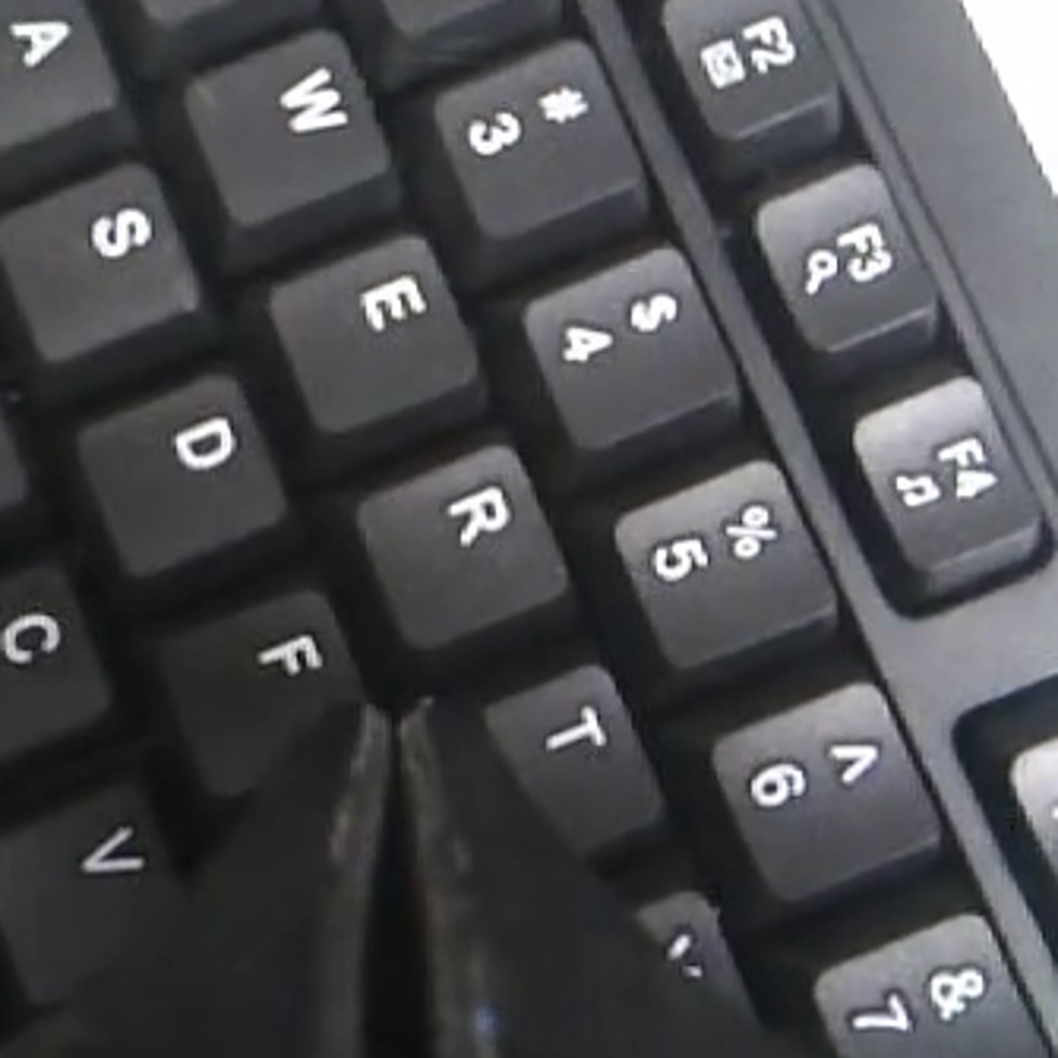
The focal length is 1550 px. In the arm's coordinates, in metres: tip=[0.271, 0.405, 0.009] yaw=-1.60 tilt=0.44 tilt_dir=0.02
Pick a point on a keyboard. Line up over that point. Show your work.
Keyboard: at (48, 282)
Going straight down, the gripper lands at: (393, 891)
Offset right in the image ≈ -0.030 m
Offset up in the image ≈ 0.049 m
Image right, in the arm's axes = (cos(yaw), sin(yaw)) = (cos(-1.60), sin(-1.60)) = (-0.029, -1.000)
Image up, in the arm's axes = (-sin(yaw), cos(yaw)) = (1.000, -0.029)
Move = offset right × image right + offset up × image up = -0.030 × (-0.029, -1.000) + 0.049 × (1.000, -0.029) = (0.050, 0.029) m
New position = tip + move = (0.271, 0.405) + (0.050, 0.029) = (0.321, 0.434) m
Length of the move = √(0.050² + 0.029²) = 0.058 m
Lined up to begin with (within 0.02 m)? 0.058 ≥ 0.02, so no
